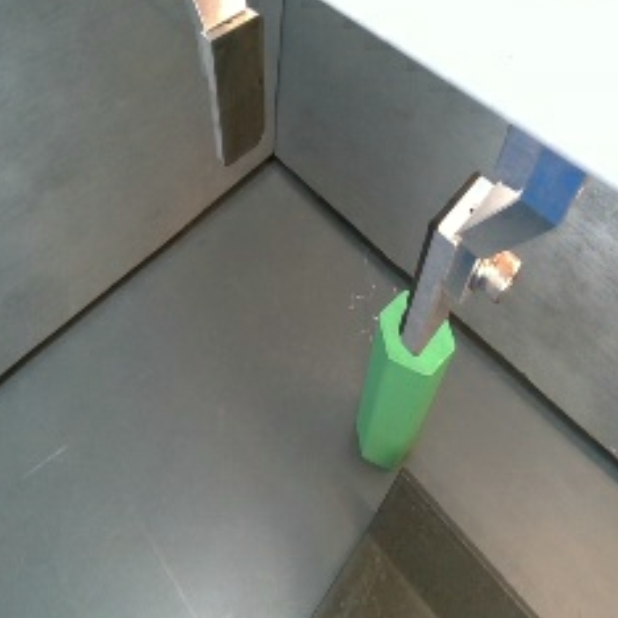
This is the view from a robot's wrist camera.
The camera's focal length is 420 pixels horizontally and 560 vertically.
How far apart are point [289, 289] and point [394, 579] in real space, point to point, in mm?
approximately 186 millimeters
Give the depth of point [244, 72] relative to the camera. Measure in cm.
approximately 12.5 centimeters
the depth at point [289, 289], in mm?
approximately 359 millimeters
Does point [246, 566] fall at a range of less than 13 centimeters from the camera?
no
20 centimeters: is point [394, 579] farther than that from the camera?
yes
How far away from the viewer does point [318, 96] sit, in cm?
approximately 40.1 centimeters
